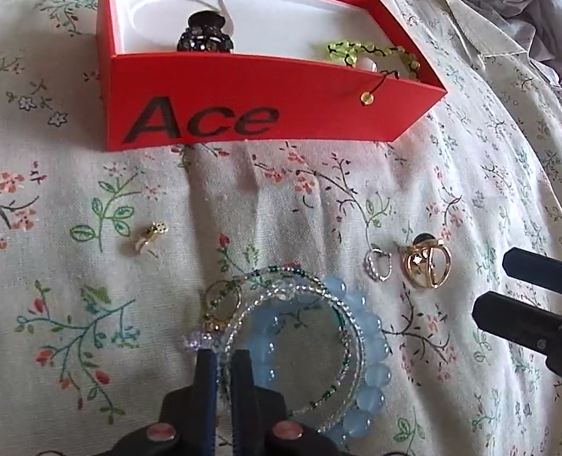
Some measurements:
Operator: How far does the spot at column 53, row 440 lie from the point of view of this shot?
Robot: 8.6 centimetres
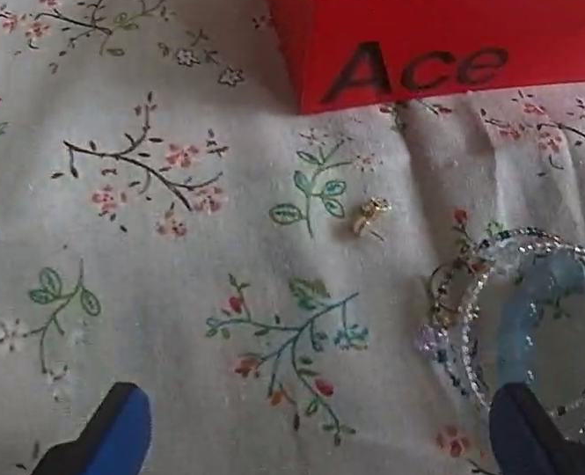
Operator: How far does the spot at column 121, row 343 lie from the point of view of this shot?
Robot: 14.7 centimetres
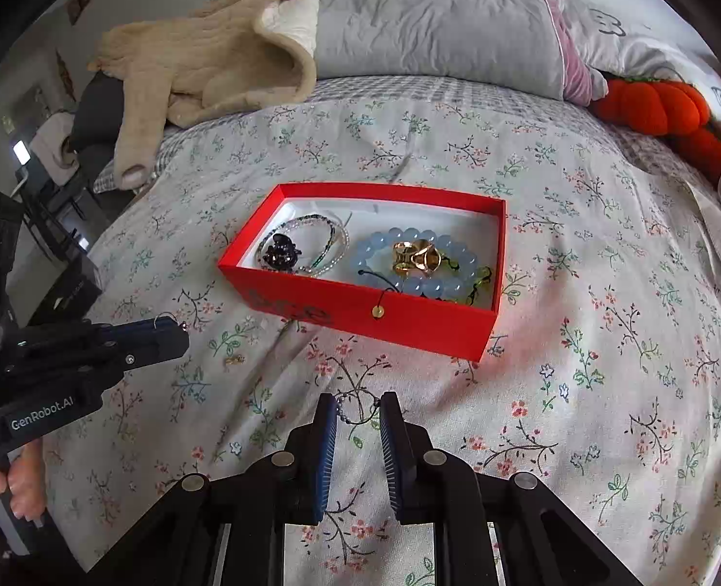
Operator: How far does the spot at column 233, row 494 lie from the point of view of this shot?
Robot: 5.8 centimetres
